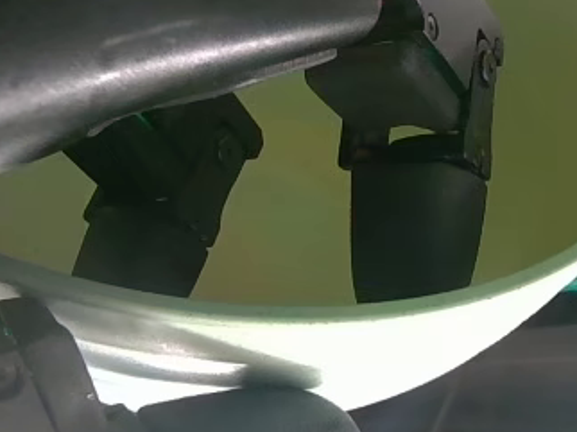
the spot at pixel (172, 418) camera distance (cm) ... 9.8
depth of the spot at pixel (301, 364) (cm) ... 10.8
depth of the spot at pixel (56, 259) (cm) ... 18.7
